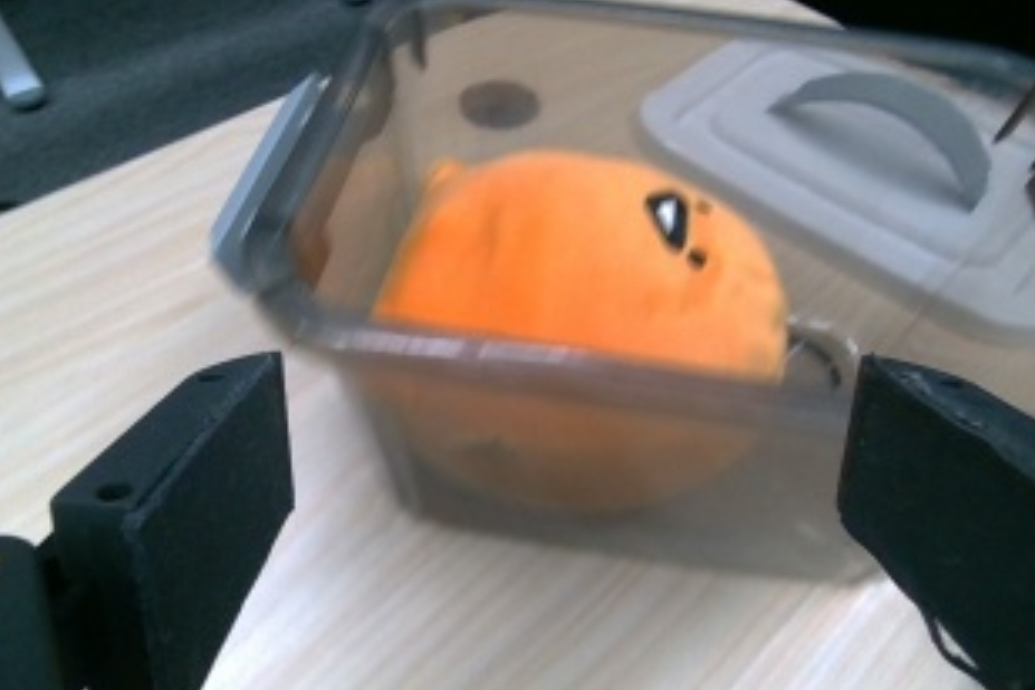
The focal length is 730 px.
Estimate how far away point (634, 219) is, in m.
0.214
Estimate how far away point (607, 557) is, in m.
0.267
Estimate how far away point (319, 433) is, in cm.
29.4
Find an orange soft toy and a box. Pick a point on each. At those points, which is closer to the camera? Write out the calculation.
Orange soft toy: pixel (567, 249), depth ≈ 21.0 cm
Box: pixel (922, 165), depth ≈ 27.1 cm
Comparison: 21.0 < 27.1
Closer to the camera: orange soft toy
